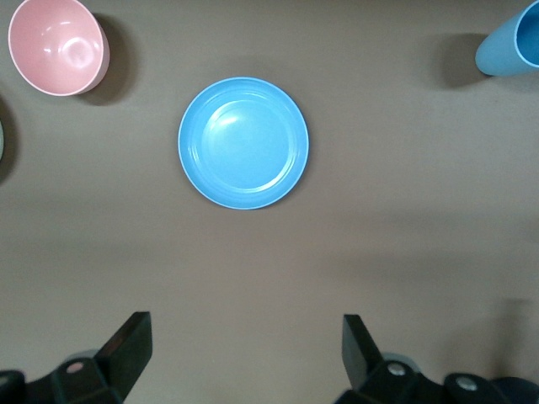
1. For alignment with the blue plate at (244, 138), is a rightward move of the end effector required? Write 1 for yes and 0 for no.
0
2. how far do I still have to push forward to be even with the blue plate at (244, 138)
About 14.3 in, forward only.
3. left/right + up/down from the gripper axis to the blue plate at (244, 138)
The gripper should go 1.1 in left and 4.7 in up.
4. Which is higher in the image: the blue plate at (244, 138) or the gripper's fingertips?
In the image, the blue plate at (244, 138) appears higher than the gripper's fingertips.
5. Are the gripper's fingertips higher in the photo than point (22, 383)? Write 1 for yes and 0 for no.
1.
